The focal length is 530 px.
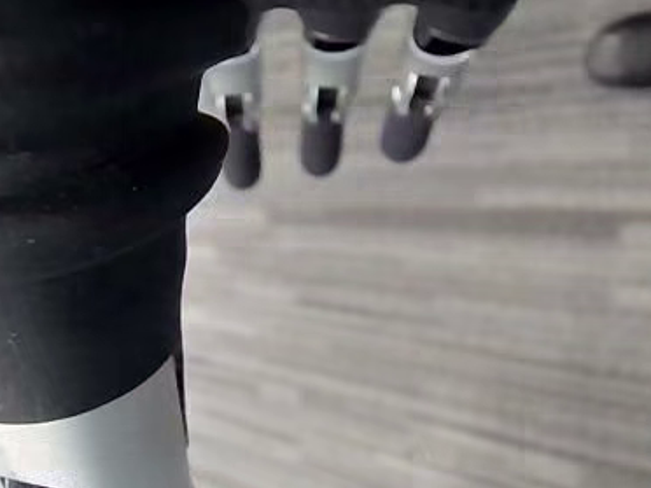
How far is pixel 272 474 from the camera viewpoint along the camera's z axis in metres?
0.821

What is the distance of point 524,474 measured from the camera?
0.621m

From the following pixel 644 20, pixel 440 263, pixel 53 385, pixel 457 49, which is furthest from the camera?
pixel 440 263

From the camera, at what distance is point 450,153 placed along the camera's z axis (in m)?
0.580

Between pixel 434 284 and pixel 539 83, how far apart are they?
0.238m

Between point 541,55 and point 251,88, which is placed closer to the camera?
point 251,88

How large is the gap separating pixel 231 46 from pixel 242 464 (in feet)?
2.901

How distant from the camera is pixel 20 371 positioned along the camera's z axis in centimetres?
5.9

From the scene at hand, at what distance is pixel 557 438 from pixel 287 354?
0.346m

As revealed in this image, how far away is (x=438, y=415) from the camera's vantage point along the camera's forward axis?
0.656 meters

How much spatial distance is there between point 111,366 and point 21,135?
3.1cm

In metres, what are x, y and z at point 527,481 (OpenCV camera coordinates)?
(0.227, 0.270, 0.622)

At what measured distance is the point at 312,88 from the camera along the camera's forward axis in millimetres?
166

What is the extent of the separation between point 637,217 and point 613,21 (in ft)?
0.605

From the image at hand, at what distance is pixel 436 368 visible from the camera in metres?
0.643

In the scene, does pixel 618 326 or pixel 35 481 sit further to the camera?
pixel 618 326

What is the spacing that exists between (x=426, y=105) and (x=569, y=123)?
410mm

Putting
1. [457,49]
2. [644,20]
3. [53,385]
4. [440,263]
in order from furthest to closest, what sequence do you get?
[440,263] > [644,20] > [457,49] > [53,385]

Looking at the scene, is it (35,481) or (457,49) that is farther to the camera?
(457,49)

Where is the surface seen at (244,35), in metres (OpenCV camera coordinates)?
(-0.010, -0.026, 0.064)

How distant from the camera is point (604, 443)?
0.573 meters

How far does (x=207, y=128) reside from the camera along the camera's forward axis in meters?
0.065

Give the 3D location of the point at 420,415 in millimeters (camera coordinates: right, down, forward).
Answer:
(115, 212, 669)
